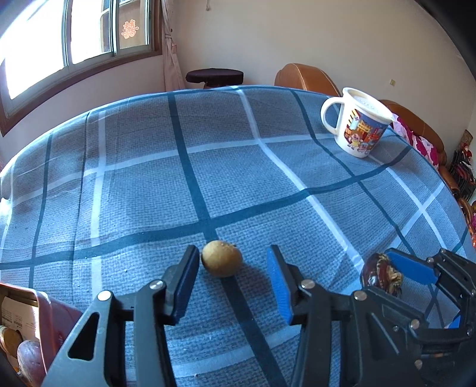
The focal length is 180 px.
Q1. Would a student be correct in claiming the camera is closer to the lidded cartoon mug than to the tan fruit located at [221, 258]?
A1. no

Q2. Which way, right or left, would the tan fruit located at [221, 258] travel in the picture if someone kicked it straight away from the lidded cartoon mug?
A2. left

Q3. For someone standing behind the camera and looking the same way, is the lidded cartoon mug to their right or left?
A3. right

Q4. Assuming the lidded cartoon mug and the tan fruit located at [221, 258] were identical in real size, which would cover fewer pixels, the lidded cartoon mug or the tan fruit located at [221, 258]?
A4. the lidded cartoon mug

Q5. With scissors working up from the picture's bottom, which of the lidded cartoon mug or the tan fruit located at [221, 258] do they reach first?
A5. the tan fruit

